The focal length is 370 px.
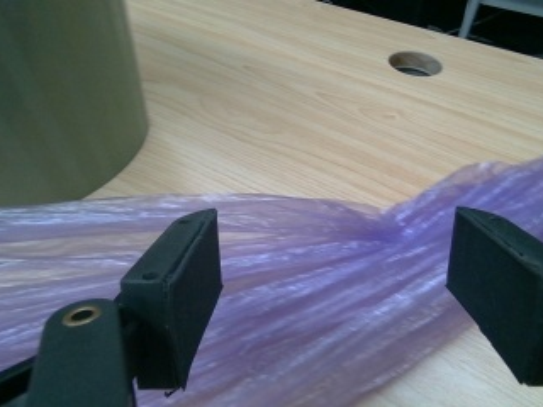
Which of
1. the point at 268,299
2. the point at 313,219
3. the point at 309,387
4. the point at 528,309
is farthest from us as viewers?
the point at 313,219

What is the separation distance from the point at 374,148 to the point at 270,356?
0.520ft

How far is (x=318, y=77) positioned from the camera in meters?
0.316

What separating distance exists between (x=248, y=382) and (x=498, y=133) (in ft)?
0.798

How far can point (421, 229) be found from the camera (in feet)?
0.638

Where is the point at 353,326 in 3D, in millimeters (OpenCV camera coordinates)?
(36, 54, 159)

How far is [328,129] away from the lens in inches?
10.44

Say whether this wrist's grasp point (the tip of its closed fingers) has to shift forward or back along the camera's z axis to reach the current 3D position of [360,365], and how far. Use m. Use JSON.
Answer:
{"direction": "forward", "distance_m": 0.038}

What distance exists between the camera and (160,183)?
231mm

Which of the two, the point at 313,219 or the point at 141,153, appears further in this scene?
the point at 141,153

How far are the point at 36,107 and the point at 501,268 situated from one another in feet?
0.681

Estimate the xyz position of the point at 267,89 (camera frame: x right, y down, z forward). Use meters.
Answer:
(-0.003, -0.094, 0.303)

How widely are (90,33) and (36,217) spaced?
10.1 cm

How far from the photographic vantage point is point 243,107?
28.6cm

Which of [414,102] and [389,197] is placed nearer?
[389,197]

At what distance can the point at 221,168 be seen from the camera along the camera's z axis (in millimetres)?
239

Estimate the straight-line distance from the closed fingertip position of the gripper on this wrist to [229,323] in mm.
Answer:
76

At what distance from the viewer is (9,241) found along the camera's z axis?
19.9cm

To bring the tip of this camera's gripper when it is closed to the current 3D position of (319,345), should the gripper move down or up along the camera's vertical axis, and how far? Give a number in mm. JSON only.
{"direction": "down", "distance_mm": 52}

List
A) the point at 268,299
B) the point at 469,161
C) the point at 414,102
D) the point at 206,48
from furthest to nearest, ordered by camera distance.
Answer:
the point at 206,48 > the point at 414,102 > the point at 469,161 > the point at 268,299

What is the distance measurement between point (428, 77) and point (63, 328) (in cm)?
33.4

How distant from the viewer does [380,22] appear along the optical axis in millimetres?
396

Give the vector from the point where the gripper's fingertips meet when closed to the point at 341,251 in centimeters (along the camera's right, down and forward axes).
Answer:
(1.8, 1.8, 7.6)

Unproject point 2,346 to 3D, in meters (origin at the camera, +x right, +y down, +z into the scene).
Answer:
(-0.110, 0.059, 0.160)

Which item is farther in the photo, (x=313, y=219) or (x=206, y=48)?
(x=206, y=48)

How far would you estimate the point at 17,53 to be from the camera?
0.171 m

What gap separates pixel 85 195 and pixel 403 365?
196 mm
